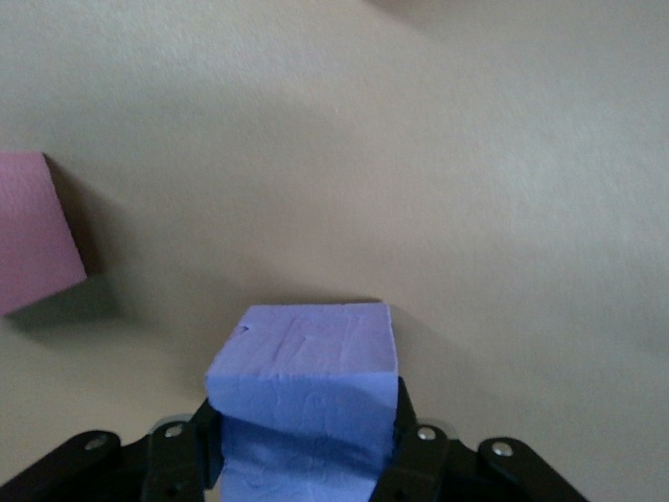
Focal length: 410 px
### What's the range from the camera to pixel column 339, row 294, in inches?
6.9 inches

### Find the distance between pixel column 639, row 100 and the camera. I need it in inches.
5.8 inches

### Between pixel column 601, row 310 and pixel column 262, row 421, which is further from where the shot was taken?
Pixel column 601, row 310

